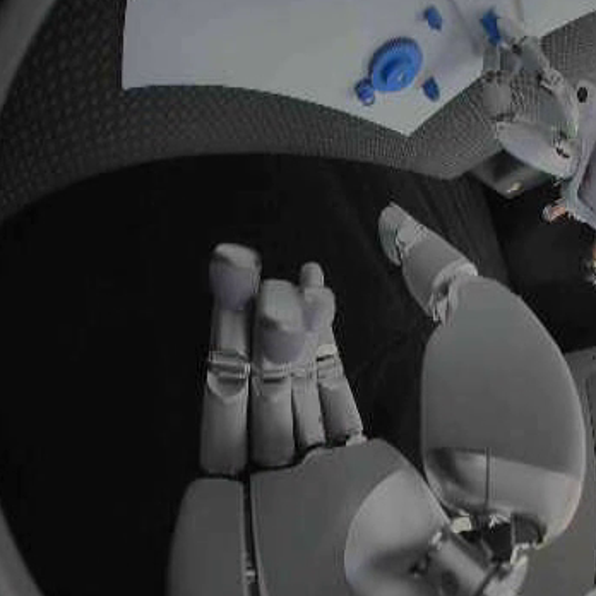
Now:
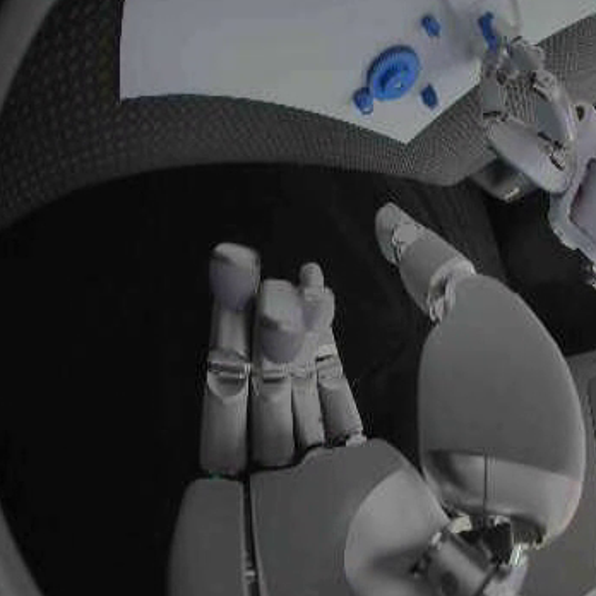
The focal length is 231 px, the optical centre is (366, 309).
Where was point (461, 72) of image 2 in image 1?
[464, 66]
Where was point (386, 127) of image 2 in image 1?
[387, 119]
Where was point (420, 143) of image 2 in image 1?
[422, 135]
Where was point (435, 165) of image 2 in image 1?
[437, 157]
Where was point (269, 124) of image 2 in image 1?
[271, 114]
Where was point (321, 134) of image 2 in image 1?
[322, 125]
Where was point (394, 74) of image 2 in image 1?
[397, 66]
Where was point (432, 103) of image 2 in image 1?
[434, 96]
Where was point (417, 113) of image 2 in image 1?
[418, 106]
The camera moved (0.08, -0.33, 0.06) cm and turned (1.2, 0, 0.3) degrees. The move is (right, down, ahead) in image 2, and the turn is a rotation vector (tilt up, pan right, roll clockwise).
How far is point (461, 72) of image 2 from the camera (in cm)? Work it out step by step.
Match in image 1: (464, 66)
Lens distortion: too large to triangulate
Estimated depth: about 23.2 cm
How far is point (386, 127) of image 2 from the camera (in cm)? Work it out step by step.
Match in image 1: (387, 119)
Lens distortion: too large to triangulate
Estimated depth: about 31.0 cm
